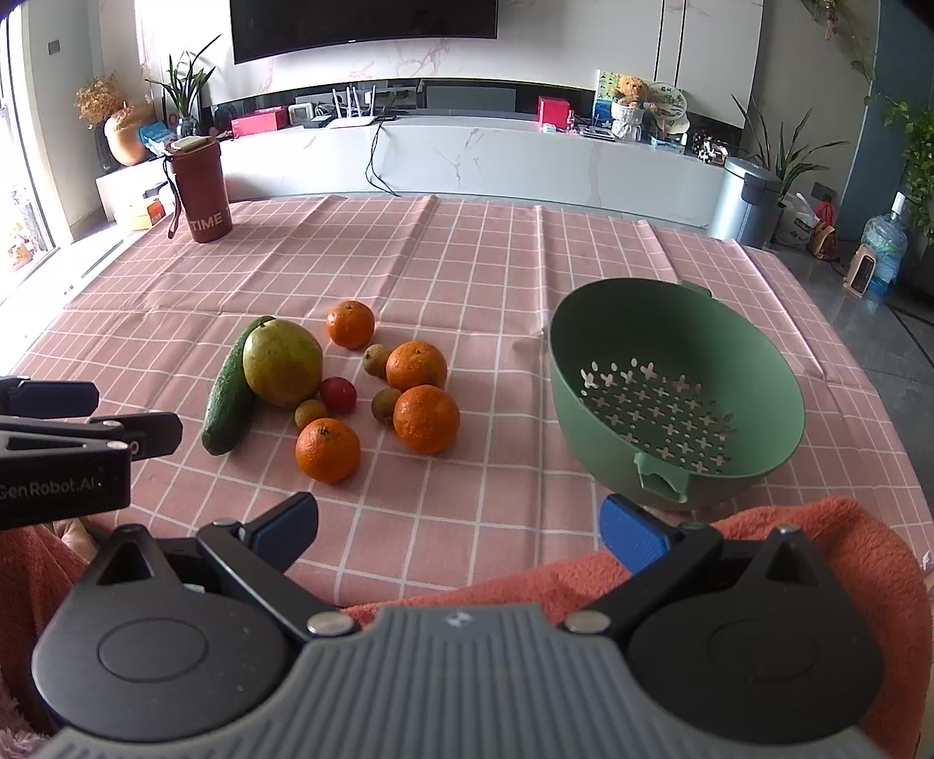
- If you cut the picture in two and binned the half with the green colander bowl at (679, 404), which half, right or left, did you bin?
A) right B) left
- A
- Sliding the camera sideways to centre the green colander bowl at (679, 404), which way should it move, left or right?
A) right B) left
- A
